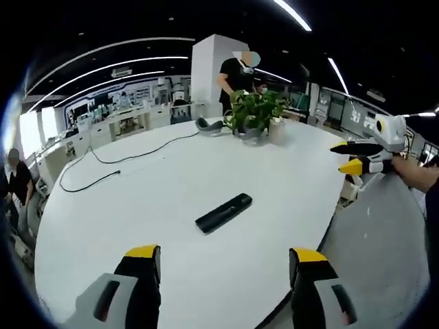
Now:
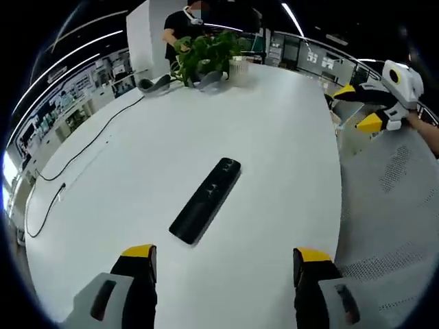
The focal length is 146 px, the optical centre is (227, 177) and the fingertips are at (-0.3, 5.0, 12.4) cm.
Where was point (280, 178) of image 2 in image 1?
[277, 213]
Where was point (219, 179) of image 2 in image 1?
[235, 204]
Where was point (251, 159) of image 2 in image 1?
[263, 197]
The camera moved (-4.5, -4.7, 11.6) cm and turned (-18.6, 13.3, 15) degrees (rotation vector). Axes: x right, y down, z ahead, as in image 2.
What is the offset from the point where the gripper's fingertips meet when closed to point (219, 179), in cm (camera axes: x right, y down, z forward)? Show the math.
Match in image 1: (235, 204)
Lens distortion: small
With the camera's turn undone = (235, 204) rotated by (18.6, -13.3, -15) degrees = (201, 158)
Shift in y = 158 - 179 = -21 px
Pixels from centre = 158 - 177 = -19 px
Depth = (focal length * move down - pixels from centre * move ahead) / shift = (146 * (-4.7) - (-19) * 11.6) / (-21) = (-686.2 - (-220.4)) / (-21) = -465.8 / (-21) = 22.2 cm
Right of the camera = (x - centre x) * depth / focal length = (219 - 227) * 22.2 / 146 = -1.2 cm
Down from the camera = (y - centre y) * depth / focal length = (179 - 177) * 22.2 / 146 = 0.3 cm
From the fingertips = (right, down, depth) - fingertips = (-1.2, 0.3, 22.2) - (-0.3, 5.0, 12.4) = (-0.9, -4.7, 9.8) cm
Between the fingers? no
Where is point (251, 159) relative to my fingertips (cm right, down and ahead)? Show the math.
Match in image 1: (263, 197)
Lens distortion: small
With the camera's turn undone = (263, 197) rotated by (18.6, -13.3, -15) degrees = (226, 144)
Shift in x = 226 - 251 = -25 px
Pixels from centre = 226 - 227 = -1 px
Depth = (focal length * move right - pixels from centre * move ahead) / shift = (146 * (-4.5) - (-1) * 11.6) / (-25) = (-657 - (-11.6)) / (-25) = -645.4 / (-25) = 25.8 cm
Right of the camera = (x - centre x) * depth / focal length = (251 - 227) * 25.8 / 146 = 4.2 cm
Down from the camera = (y - centre y) * depth / focal length = (159 - 177) * 25.8 / 146 = -3.2 cm
From the fingertips = (right, down, depth) - fingertips = (4.2, -3.2, 25.8) - (-0.3, 5.0, 12.4) = (4.5, -8.2, 13.4) cm
Between the fingers? no
